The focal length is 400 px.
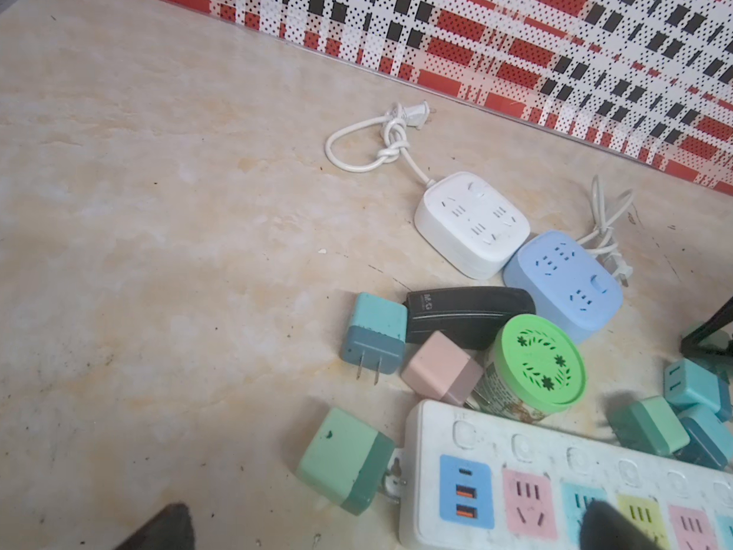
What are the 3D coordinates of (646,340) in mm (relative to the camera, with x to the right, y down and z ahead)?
(288, 63, 390)

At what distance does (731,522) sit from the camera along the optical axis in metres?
0.256

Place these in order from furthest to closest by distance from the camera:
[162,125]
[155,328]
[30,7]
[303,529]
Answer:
1. [30,7]
2. [162,125]
3. [155,328]
4. [303,529]

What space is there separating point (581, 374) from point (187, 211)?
323 millimetres

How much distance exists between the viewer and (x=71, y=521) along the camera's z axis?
19.6 cm

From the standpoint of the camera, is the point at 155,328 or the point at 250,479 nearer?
the point at 250,479

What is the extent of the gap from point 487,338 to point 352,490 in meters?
0.151

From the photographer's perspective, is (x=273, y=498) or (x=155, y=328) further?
(x=155, y=328)

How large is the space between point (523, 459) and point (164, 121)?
0.398 metres

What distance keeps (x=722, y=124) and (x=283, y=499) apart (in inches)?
33.43

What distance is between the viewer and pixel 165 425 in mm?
232

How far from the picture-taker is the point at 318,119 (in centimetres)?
45.4

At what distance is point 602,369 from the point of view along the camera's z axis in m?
0.350

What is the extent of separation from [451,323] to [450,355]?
2.4 centimetres

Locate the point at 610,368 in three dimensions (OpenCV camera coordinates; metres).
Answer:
(0.228, 0.082, 0.354)

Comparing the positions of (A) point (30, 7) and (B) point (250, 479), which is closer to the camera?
(B) point (250, 479)

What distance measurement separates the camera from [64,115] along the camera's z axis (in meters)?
0.355

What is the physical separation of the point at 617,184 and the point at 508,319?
415 millimetres

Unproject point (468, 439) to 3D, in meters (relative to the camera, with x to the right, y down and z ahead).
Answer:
(0.065, 0.097, 0.242)

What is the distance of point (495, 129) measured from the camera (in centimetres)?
56.5

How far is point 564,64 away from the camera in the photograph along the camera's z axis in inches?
23.74

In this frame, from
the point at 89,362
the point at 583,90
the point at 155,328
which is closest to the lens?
the point at 89,362

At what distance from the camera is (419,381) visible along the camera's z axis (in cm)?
27.3
